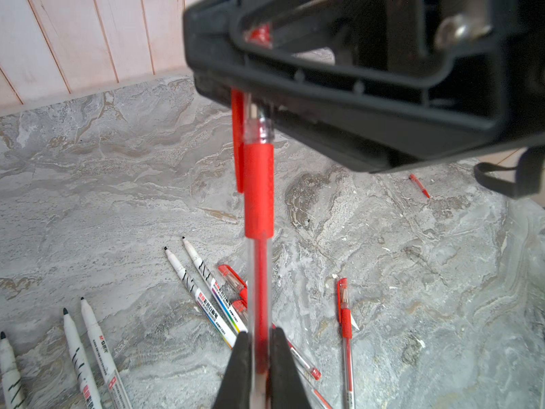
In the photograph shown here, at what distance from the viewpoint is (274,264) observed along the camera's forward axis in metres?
0.29

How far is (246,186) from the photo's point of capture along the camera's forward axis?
0.08 metres

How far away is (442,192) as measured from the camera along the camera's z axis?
0.46 metres

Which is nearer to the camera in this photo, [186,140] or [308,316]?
[308,316]

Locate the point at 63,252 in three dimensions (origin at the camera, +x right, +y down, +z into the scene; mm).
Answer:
(-218, 47, 226)

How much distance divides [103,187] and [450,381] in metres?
0.47

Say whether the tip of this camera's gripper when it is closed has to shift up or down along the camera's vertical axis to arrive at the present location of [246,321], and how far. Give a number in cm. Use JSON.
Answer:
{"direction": "down", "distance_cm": 6.3}

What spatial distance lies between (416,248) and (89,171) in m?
0.47

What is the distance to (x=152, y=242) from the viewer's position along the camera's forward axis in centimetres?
25.7

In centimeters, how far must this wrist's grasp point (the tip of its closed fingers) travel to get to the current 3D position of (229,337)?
15.1

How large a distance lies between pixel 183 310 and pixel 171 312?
0.01 m

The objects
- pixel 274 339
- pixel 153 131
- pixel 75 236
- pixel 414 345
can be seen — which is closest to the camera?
pixel 274 339

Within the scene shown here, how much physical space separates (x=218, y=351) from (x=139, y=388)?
71mm

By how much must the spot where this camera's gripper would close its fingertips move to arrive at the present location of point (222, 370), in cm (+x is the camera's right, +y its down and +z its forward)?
(-4.3, 9.7, 12.1)

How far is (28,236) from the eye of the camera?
0.734 ft

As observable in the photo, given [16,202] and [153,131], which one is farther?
[153,131]

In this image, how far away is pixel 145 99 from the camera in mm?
369

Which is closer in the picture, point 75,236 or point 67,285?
point 67,285

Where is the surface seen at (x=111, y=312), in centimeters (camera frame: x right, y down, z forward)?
(-15.6, 9.8, 21.2)

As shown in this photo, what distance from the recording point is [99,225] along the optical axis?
24.9 centimetres

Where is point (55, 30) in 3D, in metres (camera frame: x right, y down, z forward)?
(-0.298, -0.224, 0.302)

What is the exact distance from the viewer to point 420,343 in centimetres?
28.8

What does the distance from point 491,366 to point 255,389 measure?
0.38m

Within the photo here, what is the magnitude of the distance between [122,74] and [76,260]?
325 mm

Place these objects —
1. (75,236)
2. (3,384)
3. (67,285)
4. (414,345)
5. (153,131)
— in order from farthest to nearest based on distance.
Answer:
(153,131)
(414,345)
(75,236)
(67,285)
(3,384)

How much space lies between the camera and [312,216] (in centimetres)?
34.1

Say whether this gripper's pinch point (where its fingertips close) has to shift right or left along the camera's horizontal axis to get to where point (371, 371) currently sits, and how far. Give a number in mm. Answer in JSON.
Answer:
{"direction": "right", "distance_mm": 113}
